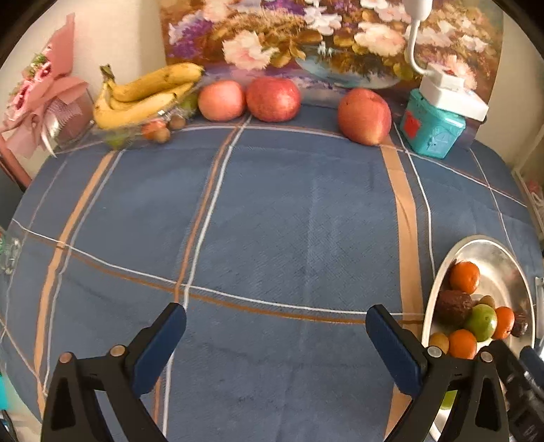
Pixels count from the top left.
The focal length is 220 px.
From the camera, how far is the spot at pixel (x=374, y=302), in inches?
=> 6.3 inches
depth from camera for the spot at pixel (x=336, y=255)
I need it in inches.
=> 7.3 inches
The spot at pixel (x=238, y=303) further away than the spot at pixel (x=357, y=150)? (Y/N)
=> N
Is the spot at pixel (x=95, y=169) or is the spot at pixel (x=226, y=173) the farther one from the camera?
=> the spot at pixel (x=95, y=169)
Tell me the distance between the camera and the spot at pixel (x=153, y=156). I need it in inches.
=> 10.5 inches
How far apart are the spot at pixel (x=95, y=169) and the spot at pixel (x=336, y=255) in real space, point to point, in inches?
=> 15.3 inches
